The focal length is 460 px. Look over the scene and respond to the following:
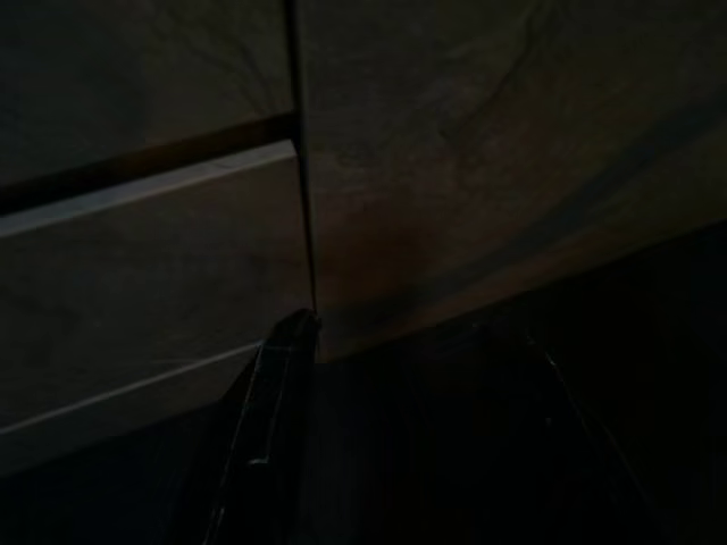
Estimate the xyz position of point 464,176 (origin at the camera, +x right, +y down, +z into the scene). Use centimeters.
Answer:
(4.6, -4.6, 21.8)

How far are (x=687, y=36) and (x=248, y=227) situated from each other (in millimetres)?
183

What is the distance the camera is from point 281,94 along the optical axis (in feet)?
0.409

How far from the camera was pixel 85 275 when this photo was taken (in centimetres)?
17.4

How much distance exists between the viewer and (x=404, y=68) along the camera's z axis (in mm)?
132

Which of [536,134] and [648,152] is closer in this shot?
[536,134]

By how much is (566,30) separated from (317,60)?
8.1 centimetres

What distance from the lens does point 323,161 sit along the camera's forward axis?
161mm

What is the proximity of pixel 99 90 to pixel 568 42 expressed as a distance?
0.137 metres

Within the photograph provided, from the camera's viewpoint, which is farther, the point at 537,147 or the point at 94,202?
the point at 537,147

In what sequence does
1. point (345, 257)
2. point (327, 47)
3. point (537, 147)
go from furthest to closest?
point (345, 257) → point (537, 147) → point (327, 47)

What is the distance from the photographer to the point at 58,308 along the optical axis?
19.1 centimetres

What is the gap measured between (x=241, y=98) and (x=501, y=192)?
17.4cm

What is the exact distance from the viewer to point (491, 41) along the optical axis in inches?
5.28

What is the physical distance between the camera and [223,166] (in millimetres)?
148

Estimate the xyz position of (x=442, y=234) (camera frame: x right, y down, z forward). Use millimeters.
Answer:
(47, -24, 289)

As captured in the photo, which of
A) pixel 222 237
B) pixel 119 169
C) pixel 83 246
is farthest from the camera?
pixel 222 237

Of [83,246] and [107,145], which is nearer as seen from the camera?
[107,145]

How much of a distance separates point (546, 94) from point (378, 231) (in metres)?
0.103

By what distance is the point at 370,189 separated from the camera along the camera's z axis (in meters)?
0.194

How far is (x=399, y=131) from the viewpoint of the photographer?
0.529 ft

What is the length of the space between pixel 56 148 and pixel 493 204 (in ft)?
0.723

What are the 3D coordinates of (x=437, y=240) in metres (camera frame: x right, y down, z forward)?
(0.045, -0.021, 0.297)
